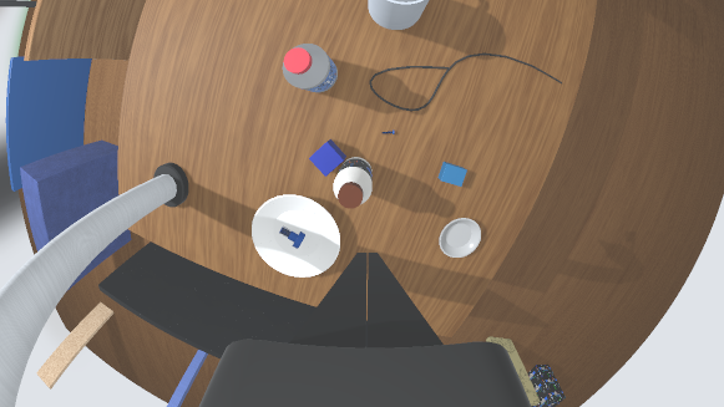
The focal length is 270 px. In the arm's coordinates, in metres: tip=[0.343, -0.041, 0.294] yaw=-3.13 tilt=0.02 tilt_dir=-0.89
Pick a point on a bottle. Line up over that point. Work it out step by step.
Bottle: at (353, 178)
Where the gripper would land: (370, 156)
Error right in the picture ≈ -0.020 m
Error up in the picture ≈ -0.010 m
Picture right, in the arm's axes = (cos(yaw), sin(yaw)) = (cos(-3.13), sin(-3.13)) = (-1.000, -0.012)
Picture up, in the arm's axes = (-sin(yaw), cos(yaw)) = (0.012, -1.000)
Move = error right × picture right + error up × picture up = -0.020 × (-1.000, -0.012) + (-0.010) × (0.012, -1.000) = (0.020, 0.010) m
Goal = tip + move = (0.343, -0.041) + (0.020, 0.010) = (0.363, -0.031) m
Distance to move = √(0.020² + 0.010²) = 0.022 m
Lined up before the move (within 0.02 m)? 0.022 ≥ 0.02, so no
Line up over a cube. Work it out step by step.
Cube: at (328, 157)
Where the gripper would land: (370, 156)
Error right in the picture ≈ -0.062 m
Error up in the picture ≈ 0.005 m
Picture right, in the arm's axes = (cos(yaw), sin(yaw)) = (cos(-3.13), sin(-3.13)) = (-1.000, -0.012)
Picture up, in the arm's axes = (-sin(yaw), cos(yaw)) = (0.012, -1.000)
Move = error right × picture right + error up × picture up = -0.062 × (-1.000, -0.012) + 0.005 × (0.012, -1.000) = (0.062, -0.004) m
Goal = tip + move = (0.343, -0.041) + (0.062, -0.004) = (0.405, -0.045) m
Distance to move = √(0.062² + (-0.004)²) = 0.062 m
Lined up before the move (within 0.02 m)? 0.062 ≥ 0.02, so no
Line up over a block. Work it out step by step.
Block: at (452, 173)
Where the gripper would land: (370, 156)
Error right in the picture ≈ 0.133 m
Error up in the picture ≈ -0.021 m
Picture right, in the arm's axes = (cos(yaw), sin(yaw)) = (cos(-3.13), sin(-3.13)) = (-1.000, -0.012)
Picture up, in the arm's axes = (-sin(yaw), cos(yaw)) = (0.012, -1.000)
Move = error right × picture right + error up × picture up = 0.133 × (-1.000, -0.012) + (-0.021) × (0.012, -1.000) = (-0.133, 0.019) m
Goal = tip + move = (0.343, -0.041) + (-0.133, 0.019) = (0.210, -0.022) m
Distance to move = √((-0.133)² + 0.019²) = 0.134 m
Lined up before the move (within 0.02 m)? 0.134 ≥ 0.02, so no
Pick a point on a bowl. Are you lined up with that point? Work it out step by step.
Bowl: at (460, 238)
Where the gripper would land: (370, 156)
Error right in the picture ≈ 0.168 m
Error up in the picture ≈ -0.146 m
Picture right, in the arm's axes = (cos(yaw), sin(yaw)) = (cos(-3.13), sin(-3.13)) = (-1.000, -0.012)
Picture up, in the arm's axes = (-sin(yaw), cos(yaw)) = (0.012, -1.000)
Move = error right × picture right + error up × picture up = 0.168 × (-1.000, -0.012) + (-0.146) × (0.012, -1.000) = (-0.170, 0.144) m
Goal = tip + move = (0.343, -0.041) + (-0.170, 0.144) = (0.173, 0.103) m
Distance to move = √((-0.170)² + 0.144²) = 0.223 m
Lined up (within 0.02 m)? 0.223 ≥ 0.02, so no
